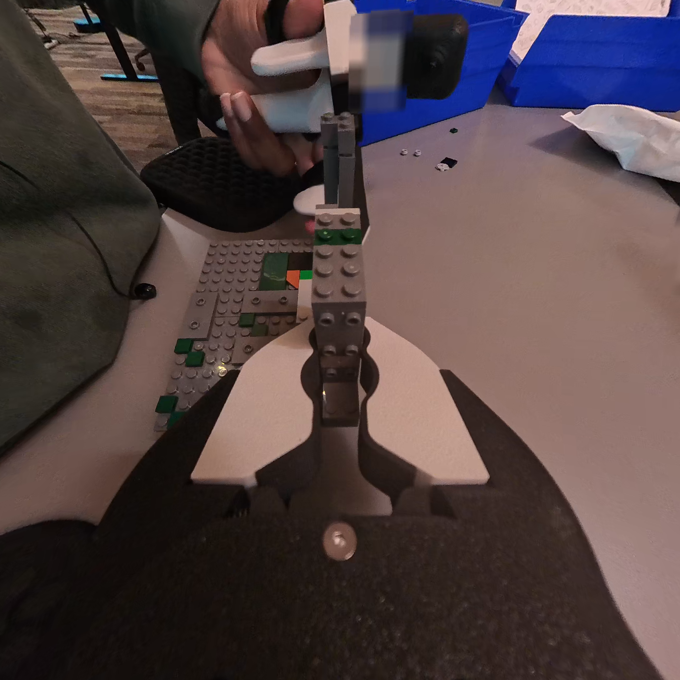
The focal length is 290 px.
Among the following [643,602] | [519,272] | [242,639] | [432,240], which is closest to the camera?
[242,639]

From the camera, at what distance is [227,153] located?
336 mm

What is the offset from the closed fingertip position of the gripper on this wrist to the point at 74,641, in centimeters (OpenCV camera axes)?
(-3.9, 5.3, -10.2)

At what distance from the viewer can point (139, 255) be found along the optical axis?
9.20 inches

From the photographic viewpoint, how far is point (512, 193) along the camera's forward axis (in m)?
0.328

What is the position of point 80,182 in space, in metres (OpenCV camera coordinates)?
(-0.174, -0.105, 0.191)

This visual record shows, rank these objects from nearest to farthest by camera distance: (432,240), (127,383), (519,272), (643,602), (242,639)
1. (242,639)
2. (643,602)
3. (127,383)
4. (519,272)
5. (432,240)

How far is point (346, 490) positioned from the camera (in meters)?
0.162

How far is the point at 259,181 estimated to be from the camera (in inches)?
12.03

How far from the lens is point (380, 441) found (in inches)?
2.80

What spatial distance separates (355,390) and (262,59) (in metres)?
0.170

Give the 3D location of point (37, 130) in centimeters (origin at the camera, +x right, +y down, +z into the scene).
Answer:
(-17.7, -12.2, 16.6)

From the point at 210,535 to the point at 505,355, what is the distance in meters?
0.218

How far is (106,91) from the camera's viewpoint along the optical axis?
7.011 ft

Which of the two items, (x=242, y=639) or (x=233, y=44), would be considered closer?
(x=242, y=639)

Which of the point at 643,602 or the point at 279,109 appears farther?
the point at 279,109

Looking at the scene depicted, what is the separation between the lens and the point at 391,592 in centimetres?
4.3

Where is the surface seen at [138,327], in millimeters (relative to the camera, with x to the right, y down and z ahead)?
(-156, -10, 221)

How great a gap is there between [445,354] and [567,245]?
0.623 ft

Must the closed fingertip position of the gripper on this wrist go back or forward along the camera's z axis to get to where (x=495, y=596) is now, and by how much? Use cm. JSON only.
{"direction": "back", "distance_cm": 10.1}

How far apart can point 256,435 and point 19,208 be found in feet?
0.673

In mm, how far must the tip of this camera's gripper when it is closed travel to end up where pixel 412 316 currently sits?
104

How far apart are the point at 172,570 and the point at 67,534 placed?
0.153 m

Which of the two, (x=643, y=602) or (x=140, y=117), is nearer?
(x=643, y=602)

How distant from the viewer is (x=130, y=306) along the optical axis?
0.760 ft

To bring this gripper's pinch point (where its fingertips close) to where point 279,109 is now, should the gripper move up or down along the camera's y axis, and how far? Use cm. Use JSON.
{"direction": "up", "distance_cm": 15.1}

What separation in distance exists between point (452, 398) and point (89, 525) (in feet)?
0.625
